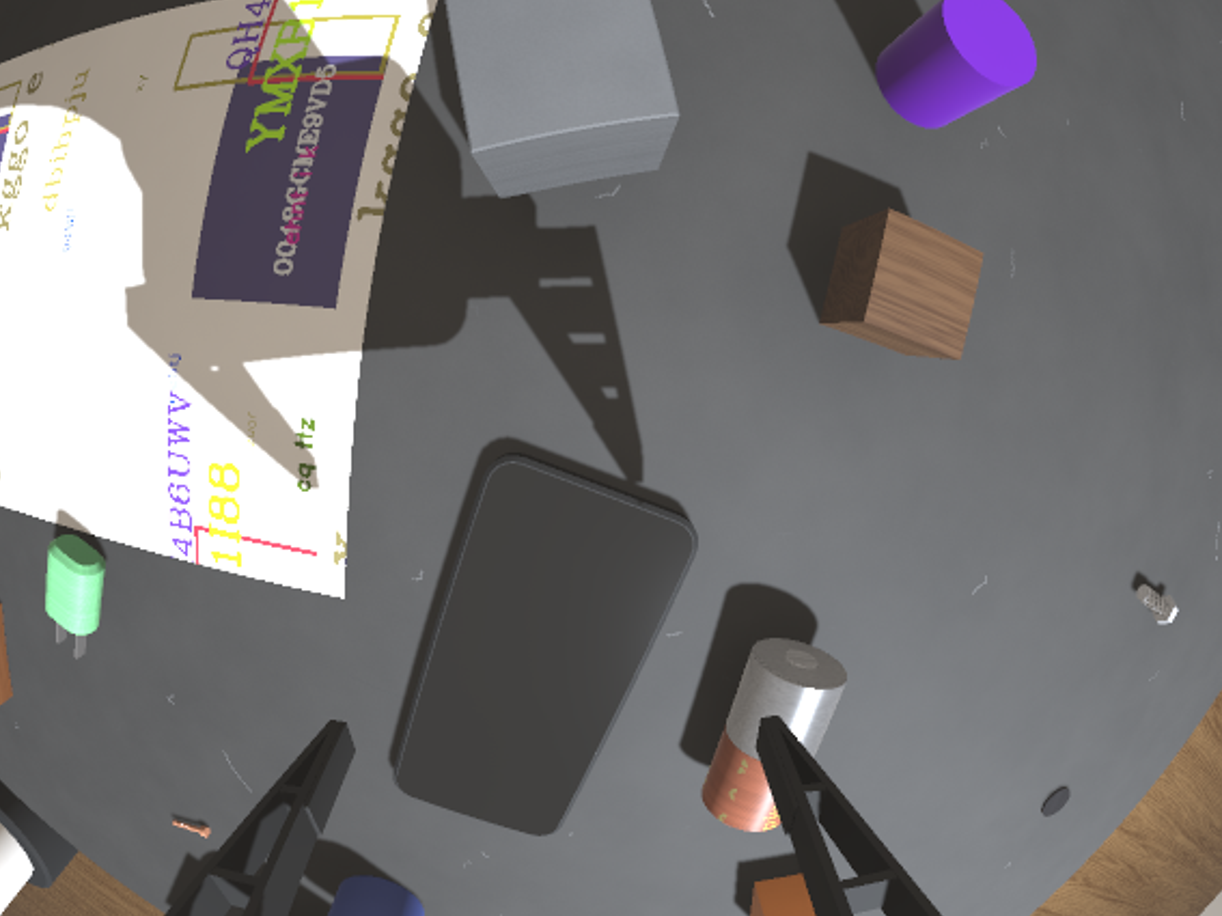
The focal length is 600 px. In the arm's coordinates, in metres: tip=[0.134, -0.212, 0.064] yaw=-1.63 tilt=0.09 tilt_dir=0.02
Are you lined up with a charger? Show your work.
Charger: at (74, 589)
Where the gripper would land: (561, 621)
Offset right in the picture ≈ -0.193 m
Offset up in the picture ≈ 0.011 m
Picture right, in the arm's axes = (cos(yaw), sin(yaw)) = (cos(-1.63), sin(-1.63)) = (-0.059, -0.998)
Picture up, in the arm's axes = (-sin(yaw), cos(yaw)) = (0.998, -0.059)
Move = offset right × picture right + offset up × picture up = -0.193 × (-0.059, -0.998) + 0.011 × (0.998, -0.059) = (0.022, 0.192) m
Goal = tip + move = (0.134, -0.212) + (0.022, 0.192) = (0.156, -0.020) m
Length of the move = √(0.022² + 0.192²) = 0.193 m
Lined up (within 0.02 m)? 0.193 ≥ 0.02, so no
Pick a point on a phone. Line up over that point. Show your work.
Phone: at (537, 643)
Where the gripper would land: (561, 621)
Offset right in the picture ≈ -0.008 m
Offset up in the picture ≈ -0.007 m
Picture right, in the arm's axes = (cos(yaw), sin(yaw)) = (cos(-1.63), sin(-1.63)) = (-0.059, -0.998)
Picture up, in the arm's axes = (-sin(yaw), cos(yaw)) = (0.998, -0.059)
Move = offset right × picture right + offset up × picture up = -0.008 × (-0.059, -0.998) + (-0.007) × (0.998, -0.059) = (-0.007, 0.008) m
Goal = tip + move = (0.134, -0.212) + (-0.007, 0.008) = (0.127, -0.204) m
Length of the move = √((-0.007)² + 0.008²) = 0.011 m
Lined up to begin with (within 0.02 m)? 0.011 < 0.02, so yes
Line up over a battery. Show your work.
Battery: at (770, 690)
Where the gripper would land: (561, 621)
Offset right in the picture ≈ 0.063 m
Offset up in the picture ≈ -0.017 m
Picture right, in the arm's axes = (cos(yaw), sin(yaw)) = (cos(-1.63), sin(-1.63)) = (-0.059, -0.998)
Picture up, in the arm's axes = (-sin(yaw), cos(yaw)) = (0.998, -0.059)
Move = offset right × picture right + offset up × picture up = 0.063 × (-0.059, -0.998) + (-0.017) × (0.998, -0.059) = (-0.021, -0.062) m
Goal = tip + move = (0.134, -0.212) + (-0.021, -0.062) = (0.113, -0.274) m
Length of the move = √((-0.021)² + (-0.062)²) = 0.065 m
Lined up to begin with (within 0.02 m)? 0.065 ≥ 0.02, so no
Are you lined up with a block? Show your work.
Block: at (904, 285)
Where the gripper would land: (561, 621)
Offset right in the picture ≈ 0.092 m
Offset up in the picture ≈ 0.101 m
Picture right, in the arm's axes = (cos(yaw), sin(yaw)) = (cos(-1.63), sin(-1.63)) = (-0.059, -0.998)
Picture up, in the arm's axes = (-sin(yaw), cos(yaw)) = (0.998, -0.059)
Move = offset right × picture right + offset up × picture up = 0.092 × (-0.059, -0.998) + 0.101 × (0.998, -0.059) = (0.095, -0.098) m
Goal = tip + move = (0.134, -0.212) + (0.095, -0.098) = (0.229, -0.310) m
Length of the move = √(0.095² + (-0.098)²) = 0.136 m
Lined up (within 0.02 m)? 0.136 ≥ 0.02, so no
